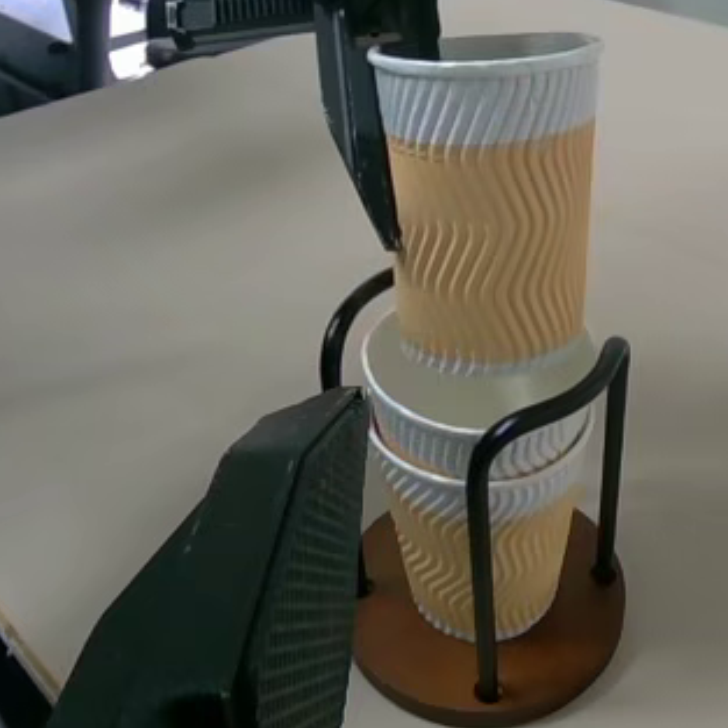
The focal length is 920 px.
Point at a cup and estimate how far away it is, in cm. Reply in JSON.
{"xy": [489, 124], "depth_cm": 21.7}
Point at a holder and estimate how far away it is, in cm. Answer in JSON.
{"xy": [564, 654], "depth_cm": 30.5}
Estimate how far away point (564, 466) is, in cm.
27.0
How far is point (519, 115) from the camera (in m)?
0.217
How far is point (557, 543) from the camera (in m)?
0.294
